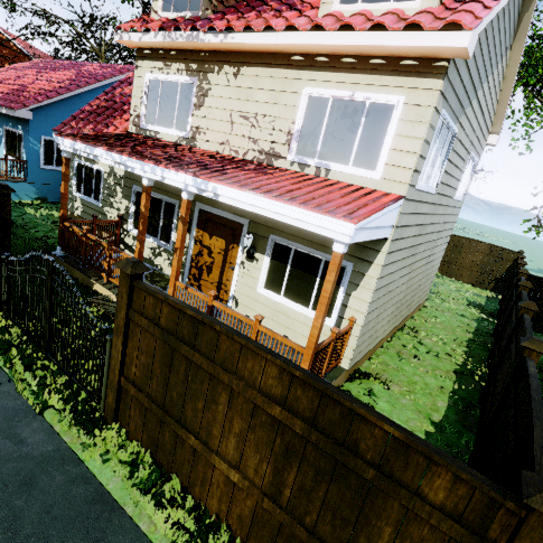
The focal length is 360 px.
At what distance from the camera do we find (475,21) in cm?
521

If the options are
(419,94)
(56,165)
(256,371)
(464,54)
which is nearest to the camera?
(256,371)

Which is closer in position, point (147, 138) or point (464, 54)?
point (464, 54)

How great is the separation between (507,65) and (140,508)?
13.2 metres

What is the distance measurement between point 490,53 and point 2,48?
4022 centimetres

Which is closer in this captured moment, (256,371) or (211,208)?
(256,371)

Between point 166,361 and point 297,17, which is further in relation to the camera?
point 297,17

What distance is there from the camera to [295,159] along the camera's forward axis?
7.37 meters

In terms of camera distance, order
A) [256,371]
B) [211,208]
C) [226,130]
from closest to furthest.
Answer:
[256,371]
[226,130]
[211,208]

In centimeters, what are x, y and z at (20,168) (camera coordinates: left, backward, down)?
(1097, -1522, -449)

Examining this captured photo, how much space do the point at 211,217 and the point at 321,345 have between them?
451 centimetres

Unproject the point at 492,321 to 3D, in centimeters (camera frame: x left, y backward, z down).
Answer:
(-845, -1410, 194)

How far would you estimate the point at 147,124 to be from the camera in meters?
9.75

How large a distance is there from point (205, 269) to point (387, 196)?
493 cm

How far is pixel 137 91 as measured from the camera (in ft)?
32.0

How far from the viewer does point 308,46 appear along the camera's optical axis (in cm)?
653

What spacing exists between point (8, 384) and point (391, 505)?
562 cm

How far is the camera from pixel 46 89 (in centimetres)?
1573

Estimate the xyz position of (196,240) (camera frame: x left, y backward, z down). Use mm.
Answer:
(1960, -9240, -813)

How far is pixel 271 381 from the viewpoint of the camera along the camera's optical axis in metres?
3.44

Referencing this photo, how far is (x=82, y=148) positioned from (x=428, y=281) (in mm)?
11224

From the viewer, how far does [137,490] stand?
14.2 ft

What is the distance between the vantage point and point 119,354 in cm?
469
